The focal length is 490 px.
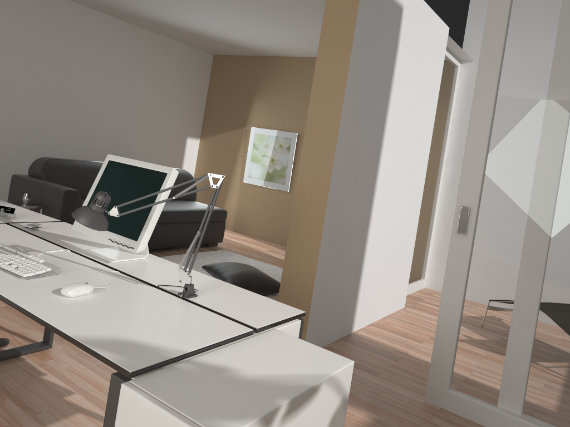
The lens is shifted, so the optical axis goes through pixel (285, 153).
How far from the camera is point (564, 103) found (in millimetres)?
2543

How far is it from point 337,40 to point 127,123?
4220 mm

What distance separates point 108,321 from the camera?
1439 millimetres

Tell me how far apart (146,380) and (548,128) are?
7.59ft

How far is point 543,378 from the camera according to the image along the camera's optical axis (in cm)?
248

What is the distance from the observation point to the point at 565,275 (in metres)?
2.47

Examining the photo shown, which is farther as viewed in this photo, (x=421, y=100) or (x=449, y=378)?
(x=421, y=100)

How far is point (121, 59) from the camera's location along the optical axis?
251 inches

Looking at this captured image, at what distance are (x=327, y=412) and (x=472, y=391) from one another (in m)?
1.68

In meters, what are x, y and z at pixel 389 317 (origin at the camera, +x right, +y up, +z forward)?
(0.91, -1.43, 4.24)

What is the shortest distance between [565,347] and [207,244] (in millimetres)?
4138

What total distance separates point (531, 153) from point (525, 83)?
0.39 metres

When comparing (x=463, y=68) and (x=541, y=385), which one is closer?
(x=541, y=385)

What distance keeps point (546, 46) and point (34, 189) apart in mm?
4226

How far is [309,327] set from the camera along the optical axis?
10.3 ft

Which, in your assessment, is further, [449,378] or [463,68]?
[463,68]

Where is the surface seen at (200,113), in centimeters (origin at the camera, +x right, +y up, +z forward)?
(-133, 62, 770)

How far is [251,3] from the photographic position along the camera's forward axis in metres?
4.66

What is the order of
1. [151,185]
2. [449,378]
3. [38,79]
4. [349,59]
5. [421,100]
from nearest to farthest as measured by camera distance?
[151,185], [449,378], [349,59], [421,100], [38,79]

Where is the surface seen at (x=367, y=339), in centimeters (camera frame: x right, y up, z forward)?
(61, -138, 362)

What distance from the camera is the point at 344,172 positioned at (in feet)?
10.7

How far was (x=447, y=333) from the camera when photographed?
2744 mm

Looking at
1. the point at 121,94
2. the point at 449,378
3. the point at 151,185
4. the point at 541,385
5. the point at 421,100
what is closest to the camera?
the point at 151,185
